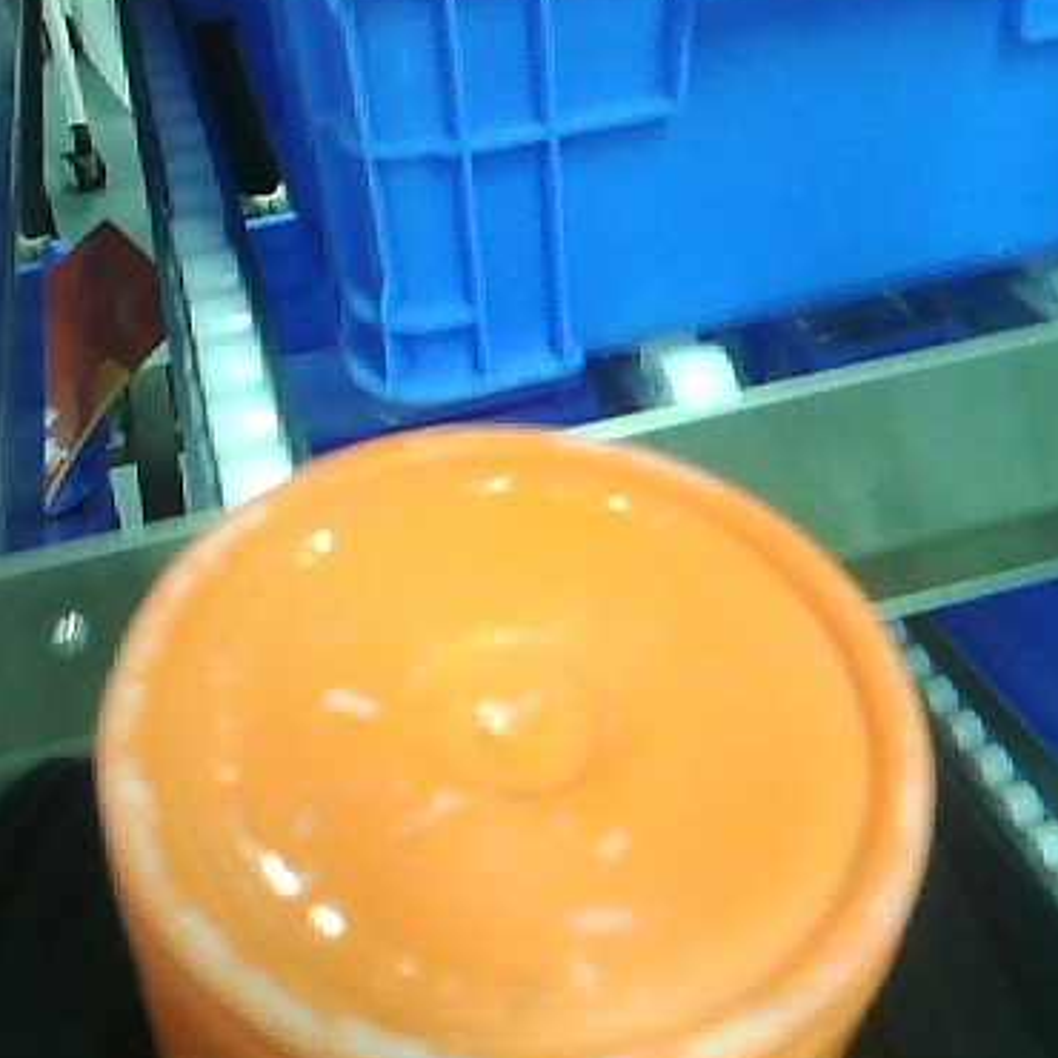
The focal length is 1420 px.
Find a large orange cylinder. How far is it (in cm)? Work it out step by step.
Location: (510, 762)
Opposite edges: (101, 810), (933, 810)
Size in the image = 933 - 101 = 832 px
True size: about 4.9 cm
Depth = focal length * true size / size in the image = 1420 * 4.9 / 832 = 8.4 cm
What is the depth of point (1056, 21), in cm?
44.2
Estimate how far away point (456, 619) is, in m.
0.092
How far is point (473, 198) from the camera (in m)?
0.427
